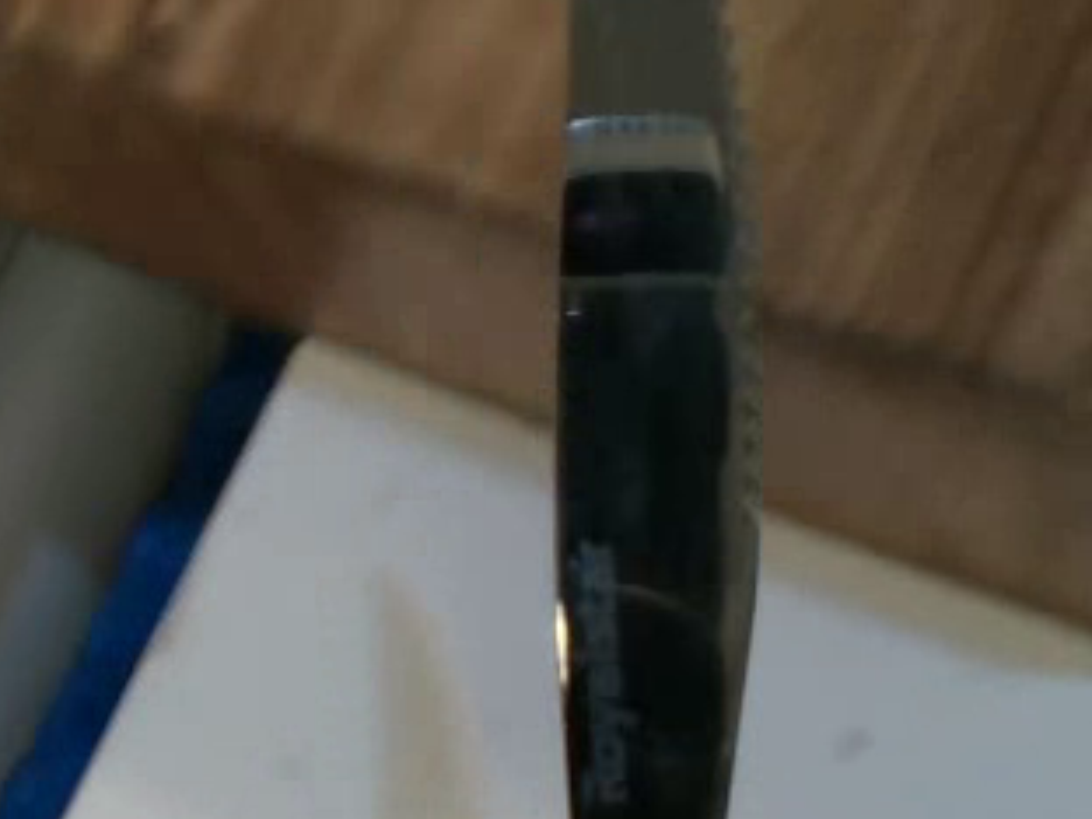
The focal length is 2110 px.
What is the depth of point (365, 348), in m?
0.52
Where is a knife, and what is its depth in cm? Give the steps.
Position in the image: (659, 348)
Edges: (558, 558), (754, 558)
Span in the image = 754 - 558 = 196 px
True span ≈ 1.5 cm
Depth = focal length · true span / span in the image = 2110 · 1.5 / 196 = 16.1 cm
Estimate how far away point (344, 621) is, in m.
0.50
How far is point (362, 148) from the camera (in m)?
0.39
